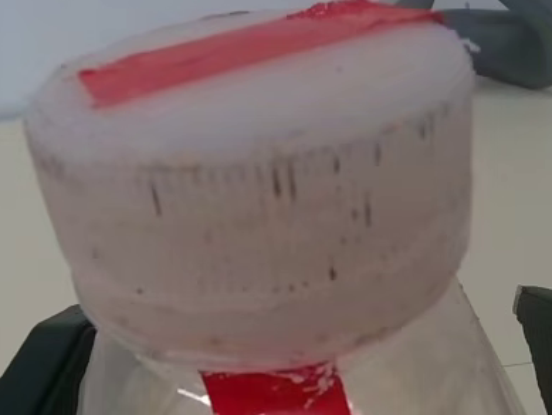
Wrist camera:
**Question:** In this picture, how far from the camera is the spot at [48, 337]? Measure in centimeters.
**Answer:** The camera is 7.4cm from the spot at [48, 337].

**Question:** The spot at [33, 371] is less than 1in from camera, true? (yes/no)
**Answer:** No

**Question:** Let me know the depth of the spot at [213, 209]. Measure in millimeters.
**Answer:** Roughly 76mm.

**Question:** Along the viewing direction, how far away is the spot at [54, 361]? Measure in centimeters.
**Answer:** 6.9cm, roughly.

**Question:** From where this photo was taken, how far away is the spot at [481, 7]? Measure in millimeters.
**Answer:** Close to 480mm.

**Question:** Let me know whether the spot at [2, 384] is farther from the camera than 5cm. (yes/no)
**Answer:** Yes

